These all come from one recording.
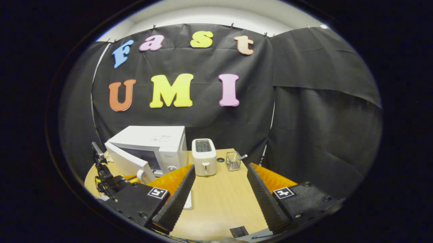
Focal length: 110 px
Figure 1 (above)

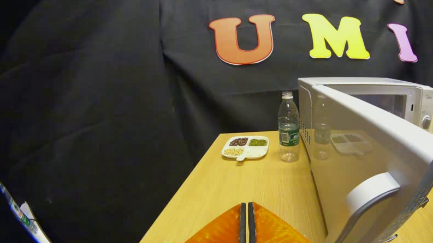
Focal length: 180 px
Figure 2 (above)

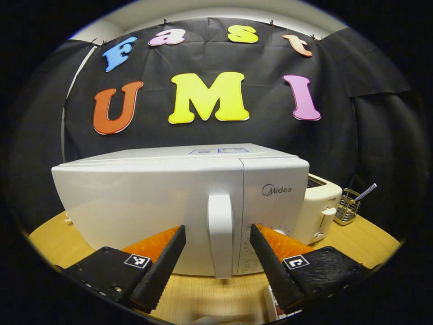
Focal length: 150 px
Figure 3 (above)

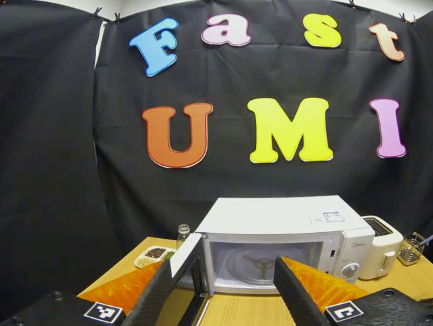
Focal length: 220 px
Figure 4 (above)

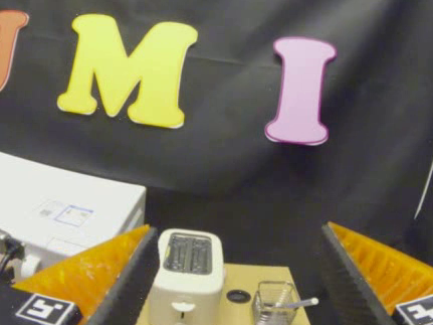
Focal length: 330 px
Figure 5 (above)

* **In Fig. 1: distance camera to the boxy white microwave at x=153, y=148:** 15.6 in.
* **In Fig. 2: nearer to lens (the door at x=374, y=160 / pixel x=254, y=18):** The door at x=374, y=160.
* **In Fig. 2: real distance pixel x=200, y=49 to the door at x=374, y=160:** 33.1 in.
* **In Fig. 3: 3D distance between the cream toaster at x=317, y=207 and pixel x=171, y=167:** 10.1 in.
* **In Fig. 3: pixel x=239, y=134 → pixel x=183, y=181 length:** 20.3 in.
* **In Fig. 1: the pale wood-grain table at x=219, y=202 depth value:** 14.2 in.
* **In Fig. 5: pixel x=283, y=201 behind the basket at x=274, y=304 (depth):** 10.2 in.
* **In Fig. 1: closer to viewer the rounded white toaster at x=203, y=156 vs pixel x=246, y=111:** The rounded white toaster at x=203, y=156.
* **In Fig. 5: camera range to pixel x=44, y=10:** 28.6 in.
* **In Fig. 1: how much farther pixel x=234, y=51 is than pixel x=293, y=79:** 5.1 in.
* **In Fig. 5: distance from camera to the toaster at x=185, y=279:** 20.6 in.
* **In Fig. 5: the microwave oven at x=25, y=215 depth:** 18.3 in.
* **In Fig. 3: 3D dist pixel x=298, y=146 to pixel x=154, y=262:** 27.0 in.
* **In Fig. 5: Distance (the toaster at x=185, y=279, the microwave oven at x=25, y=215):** 11.6 in.
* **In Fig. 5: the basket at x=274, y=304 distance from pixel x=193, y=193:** 15.6 in.
